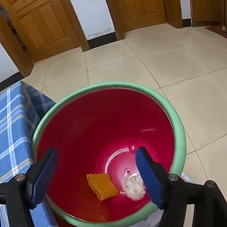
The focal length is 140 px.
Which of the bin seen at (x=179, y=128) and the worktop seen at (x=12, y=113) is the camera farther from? worktop
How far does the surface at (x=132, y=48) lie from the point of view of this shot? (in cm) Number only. 139.2
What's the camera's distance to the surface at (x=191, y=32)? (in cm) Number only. 143.3
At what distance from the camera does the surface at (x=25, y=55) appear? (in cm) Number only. 158.7
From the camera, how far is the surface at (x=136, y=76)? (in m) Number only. 1.097
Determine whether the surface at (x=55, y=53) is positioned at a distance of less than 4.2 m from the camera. Yes
